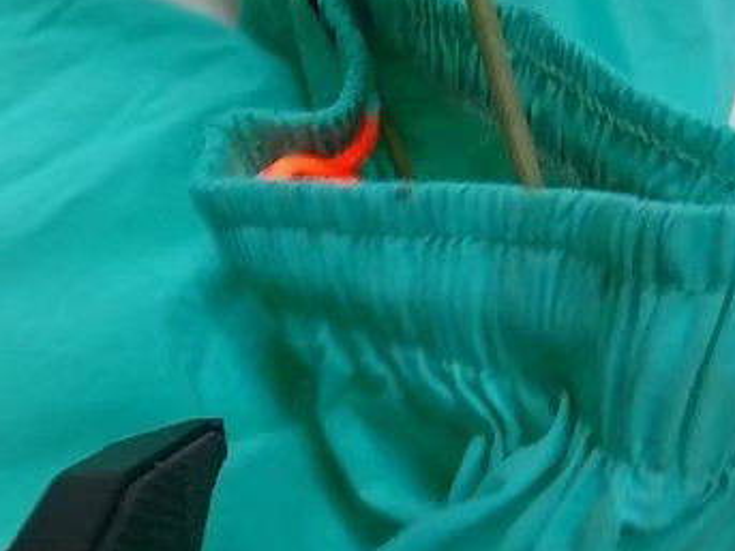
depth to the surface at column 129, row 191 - 20.5 centimeters
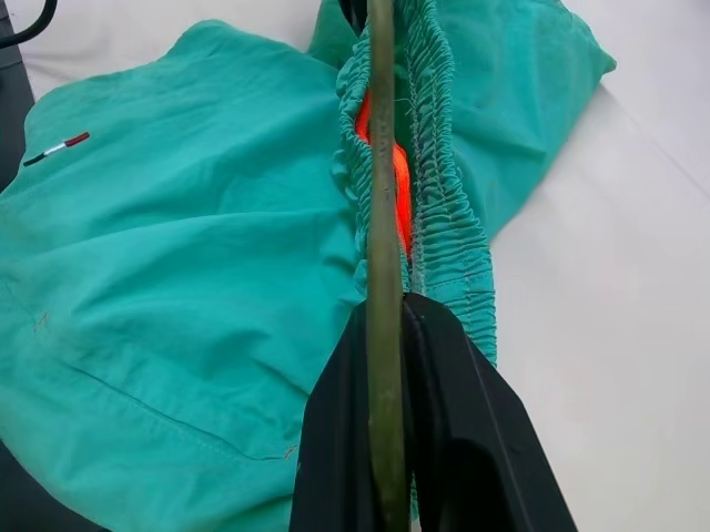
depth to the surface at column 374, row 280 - 8.2 centimeters
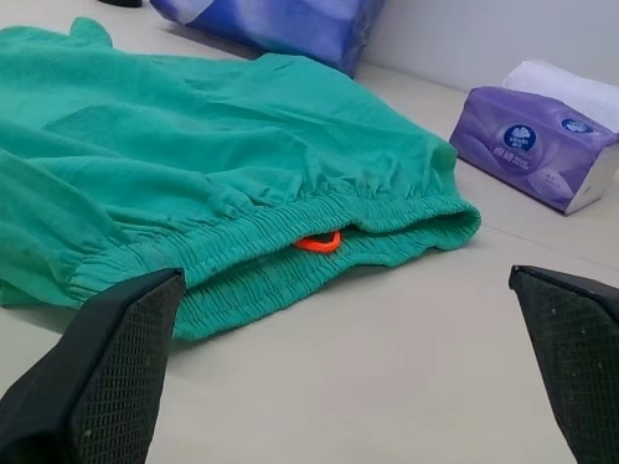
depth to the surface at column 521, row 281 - 10.1 centimeters
